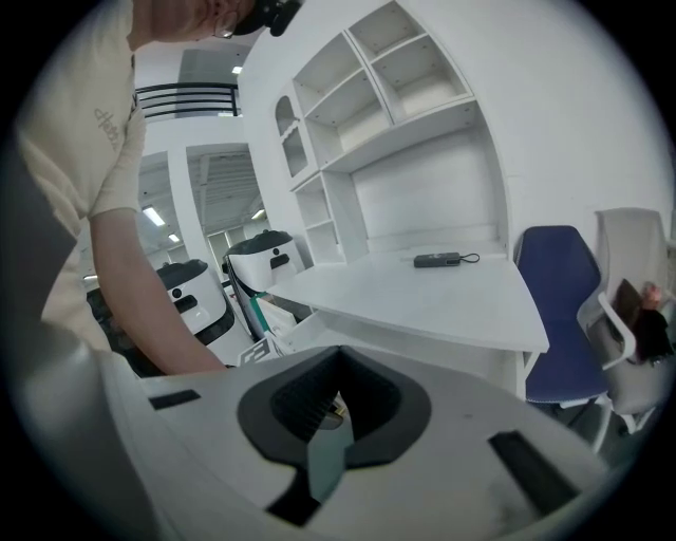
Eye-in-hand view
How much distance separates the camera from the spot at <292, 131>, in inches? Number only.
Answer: 28.9
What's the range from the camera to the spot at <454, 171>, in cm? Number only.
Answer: 55.3
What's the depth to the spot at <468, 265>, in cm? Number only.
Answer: 43.3
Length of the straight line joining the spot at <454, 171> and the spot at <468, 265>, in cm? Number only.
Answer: 44.5
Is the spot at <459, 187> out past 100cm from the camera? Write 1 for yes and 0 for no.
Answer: 0
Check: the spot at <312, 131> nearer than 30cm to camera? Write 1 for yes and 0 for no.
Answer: 0
